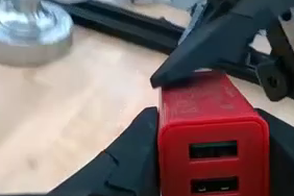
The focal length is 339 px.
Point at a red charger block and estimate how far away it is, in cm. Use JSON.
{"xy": [213, 151], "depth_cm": 8.1}
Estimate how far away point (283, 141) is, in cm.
8.0
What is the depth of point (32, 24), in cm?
45.7
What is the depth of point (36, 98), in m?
0.401
